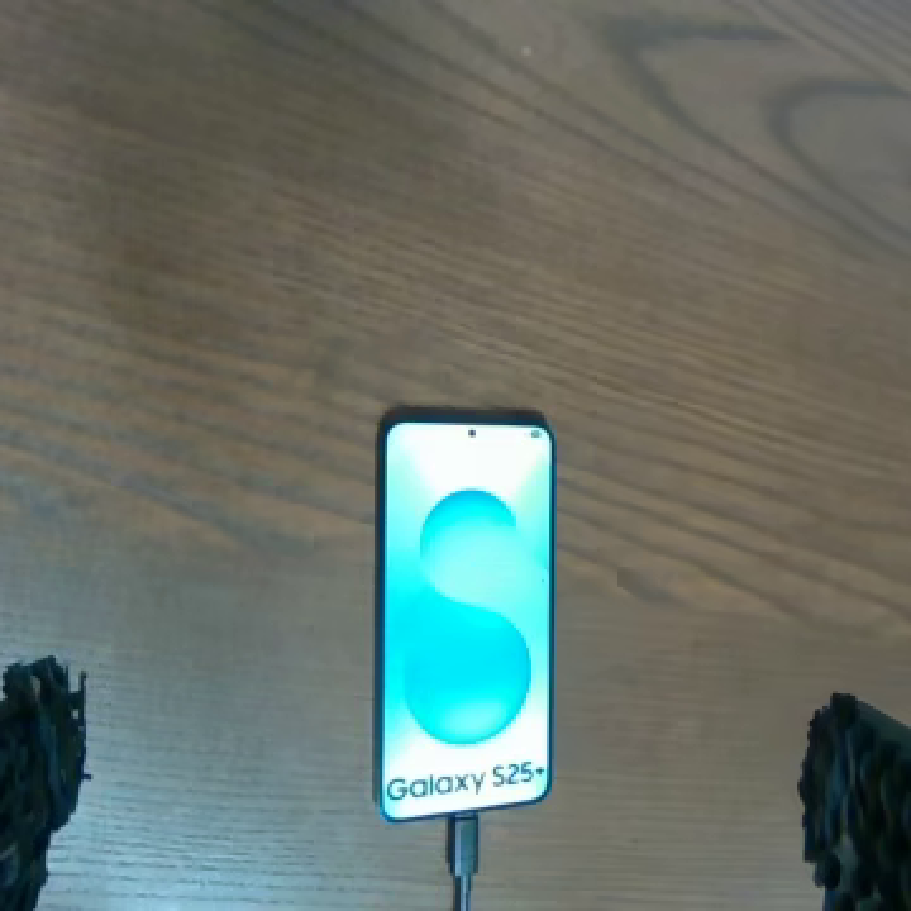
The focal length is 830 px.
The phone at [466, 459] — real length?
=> 16.1 centimeters.
